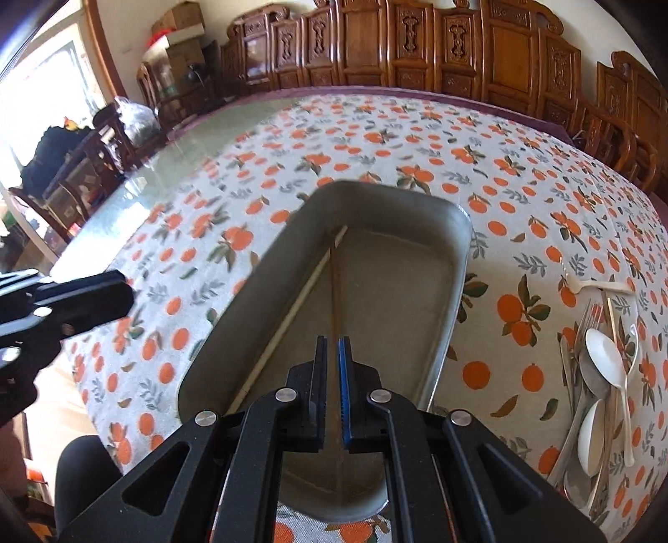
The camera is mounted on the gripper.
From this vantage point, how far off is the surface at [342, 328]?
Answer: About 0.18m
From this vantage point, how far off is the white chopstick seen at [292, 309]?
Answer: About 0.20m
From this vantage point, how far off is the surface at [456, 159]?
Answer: About 0.30m
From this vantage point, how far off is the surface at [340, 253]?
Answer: About 0.22m
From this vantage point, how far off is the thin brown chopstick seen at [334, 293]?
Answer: About 0.20m
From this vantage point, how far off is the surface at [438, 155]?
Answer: About 0.31m
